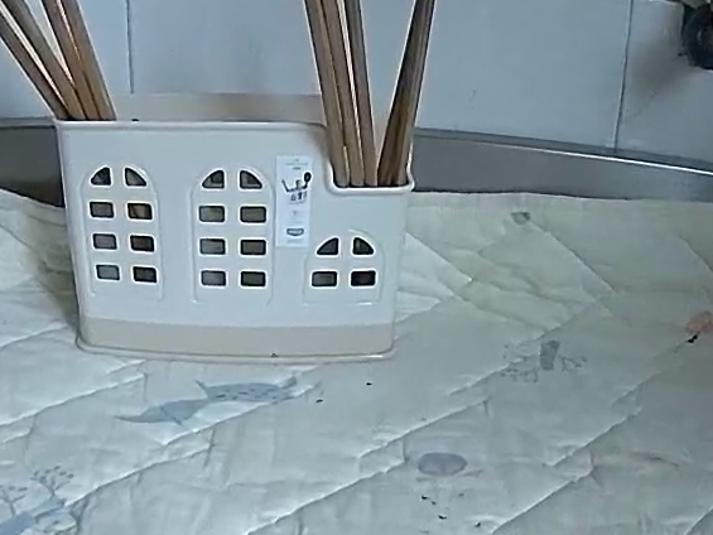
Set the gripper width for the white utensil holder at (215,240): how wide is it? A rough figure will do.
19 cm
